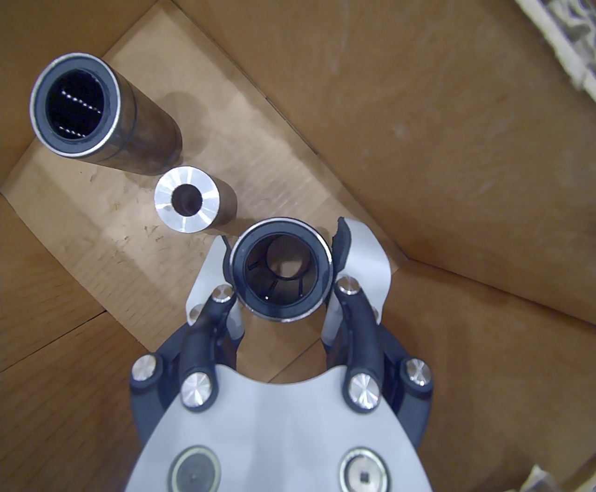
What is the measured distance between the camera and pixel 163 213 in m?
0.126

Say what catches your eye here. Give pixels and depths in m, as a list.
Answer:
- shorter silver sleeve (188, 201): 0.136 m
- tall dark metal cylinder (77, 112): 0.116 m

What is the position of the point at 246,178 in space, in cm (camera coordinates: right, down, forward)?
(-3.3, -4.5, 17.3)

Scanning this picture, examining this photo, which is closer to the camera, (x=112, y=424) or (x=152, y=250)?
(x=112, y=424)

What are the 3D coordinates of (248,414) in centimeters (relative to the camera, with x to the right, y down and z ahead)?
(-0.9, 4.2, 5.0)

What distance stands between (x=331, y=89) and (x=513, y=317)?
0.412 feet

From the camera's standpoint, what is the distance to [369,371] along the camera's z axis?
5.8 cm

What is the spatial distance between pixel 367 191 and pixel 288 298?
0.089 m

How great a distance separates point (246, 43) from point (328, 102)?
67 mm

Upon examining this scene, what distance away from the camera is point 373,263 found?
3.43 inches

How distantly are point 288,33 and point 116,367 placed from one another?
0.231m

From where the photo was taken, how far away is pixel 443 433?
73 millimetres

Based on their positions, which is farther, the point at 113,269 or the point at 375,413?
the point at 113,269

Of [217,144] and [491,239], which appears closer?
[491,239]

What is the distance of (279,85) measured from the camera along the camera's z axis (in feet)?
0.432

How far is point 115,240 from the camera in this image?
17.7 centimetres

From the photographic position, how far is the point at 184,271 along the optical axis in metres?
0.180

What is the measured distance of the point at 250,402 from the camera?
5.3 centimetres
